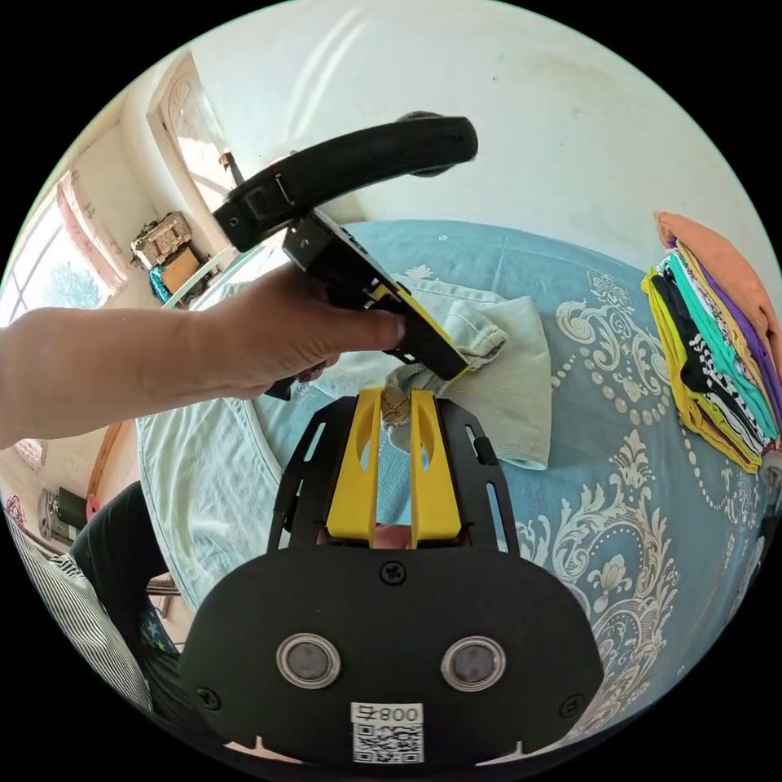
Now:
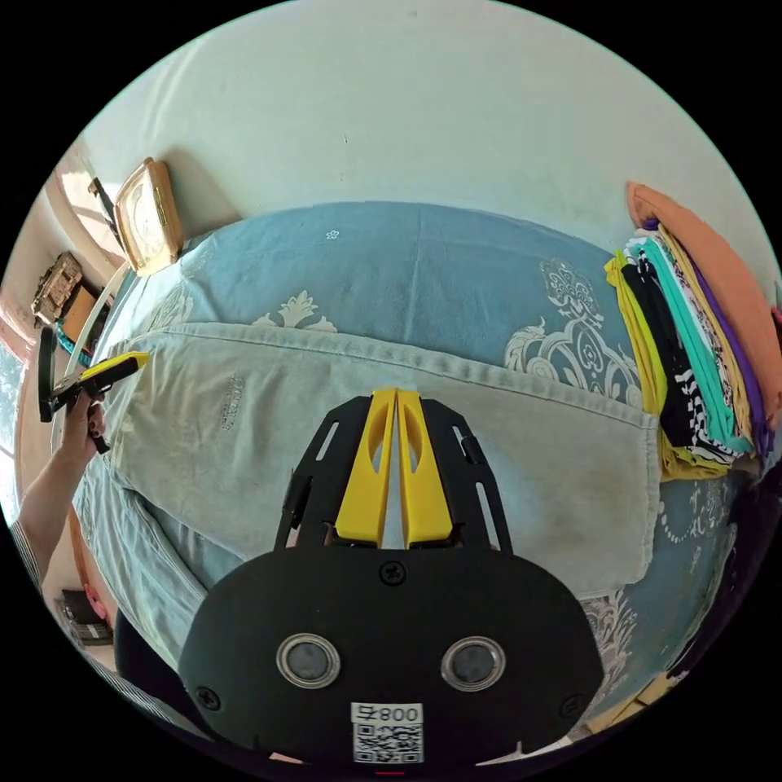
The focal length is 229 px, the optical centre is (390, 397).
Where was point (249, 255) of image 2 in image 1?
[379, 242]
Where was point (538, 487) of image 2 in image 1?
[576, 386]
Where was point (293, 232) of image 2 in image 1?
[414, 233]
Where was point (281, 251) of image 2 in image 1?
[405, 242]
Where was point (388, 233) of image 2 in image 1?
[482, 241]
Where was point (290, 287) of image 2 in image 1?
[412, 262]
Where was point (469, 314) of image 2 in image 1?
[532, 289]
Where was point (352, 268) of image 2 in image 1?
[457, 257]
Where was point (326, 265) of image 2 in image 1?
[439, 253]
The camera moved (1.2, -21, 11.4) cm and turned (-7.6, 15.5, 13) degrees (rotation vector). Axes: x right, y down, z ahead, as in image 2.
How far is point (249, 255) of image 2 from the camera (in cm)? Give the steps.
Same point in image 1: (379, 242)
Lens distortion: too large to triangulate
Estimated depth: about 41.0 cm
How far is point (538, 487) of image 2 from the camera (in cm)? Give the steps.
Same point in image 1: (576, 386)
Lens distortion: too large to triangulate
Estimated depth: about 21.6 cm
